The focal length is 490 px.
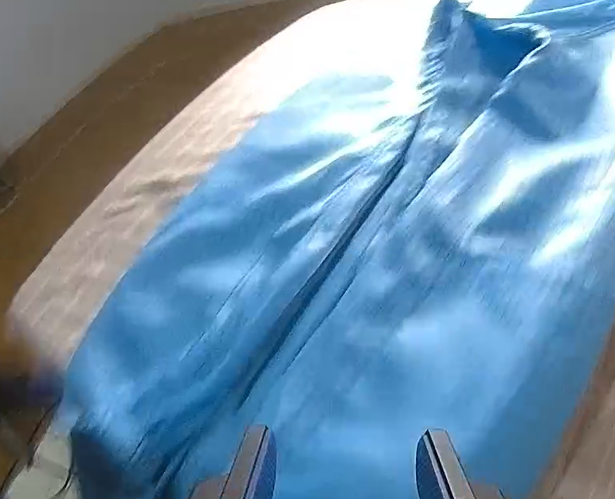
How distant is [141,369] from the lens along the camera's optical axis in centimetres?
25.7

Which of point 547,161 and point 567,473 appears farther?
point 547,161

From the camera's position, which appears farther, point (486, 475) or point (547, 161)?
point (547, 161)

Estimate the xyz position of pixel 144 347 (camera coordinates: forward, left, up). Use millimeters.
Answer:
(270, 95, -55)

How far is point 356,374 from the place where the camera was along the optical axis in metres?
0.197

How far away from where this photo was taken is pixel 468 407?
6.35 inches

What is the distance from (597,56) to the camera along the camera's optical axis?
0.295 meters

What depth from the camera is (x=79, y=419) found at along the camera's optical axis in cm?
25.3

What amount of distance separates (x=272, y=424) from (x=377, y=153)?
7.14 inches

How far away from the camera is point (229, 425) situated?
0.210 metres

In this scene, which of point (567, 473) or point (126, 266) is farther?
point (126, 266)

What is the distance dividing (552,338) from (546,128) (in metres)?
0.151

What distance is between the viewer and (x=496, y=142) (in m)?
0.262

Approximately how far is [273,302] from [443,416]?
0.115m

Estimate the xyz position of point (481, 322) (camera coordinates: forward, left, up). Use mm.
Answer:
(184, -69, -28)

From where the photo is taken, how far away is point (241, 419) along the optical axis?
20.8cm

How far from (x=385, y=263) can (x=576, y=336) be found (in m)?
0.096

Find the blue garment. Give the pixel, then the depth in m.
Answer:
(397, 251), 0.232 m
